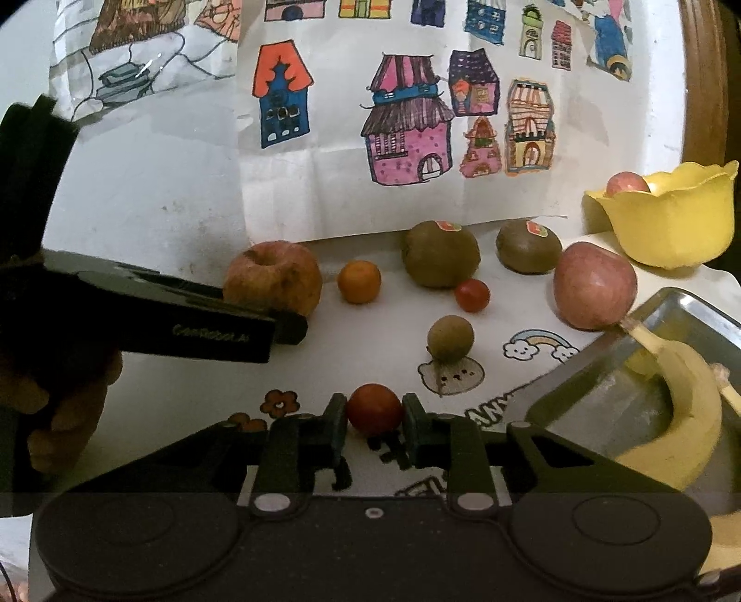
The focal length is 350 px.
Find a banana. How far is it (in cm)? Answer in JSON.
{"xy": [649, 458], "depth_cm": 10.5}
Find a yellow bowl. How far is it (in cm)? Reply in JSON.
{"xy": [662, 233], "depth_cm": 25.5}
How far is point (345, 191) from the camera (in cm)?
25.2
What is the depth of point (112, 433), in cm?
15.3
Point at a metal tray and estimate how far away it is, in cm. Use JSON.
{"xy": [595, 402], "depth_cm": 16.8}
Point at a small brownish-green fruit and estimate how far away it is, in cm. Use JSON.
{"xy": [441, 255], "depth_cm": 25.4}
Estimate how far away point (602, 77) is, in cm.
28.2
